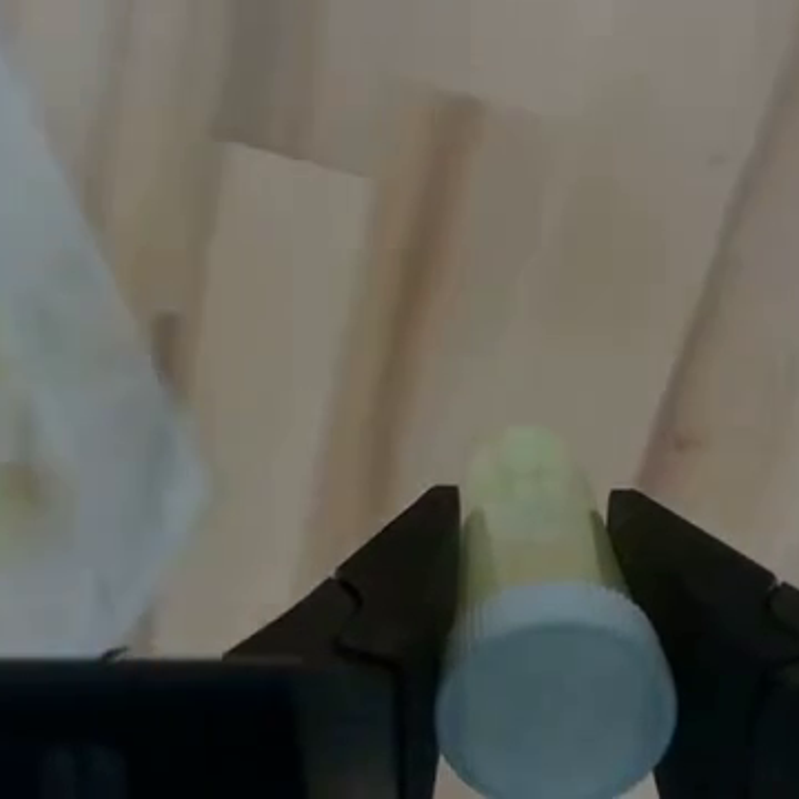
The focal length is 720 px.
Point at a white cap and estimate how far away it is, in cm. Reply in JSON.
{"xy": [555, 702], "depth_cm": 7.9}
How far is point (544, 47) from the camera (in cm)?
18.0
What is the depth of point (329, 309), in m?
0.204
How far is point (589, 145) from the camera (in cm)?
18.7
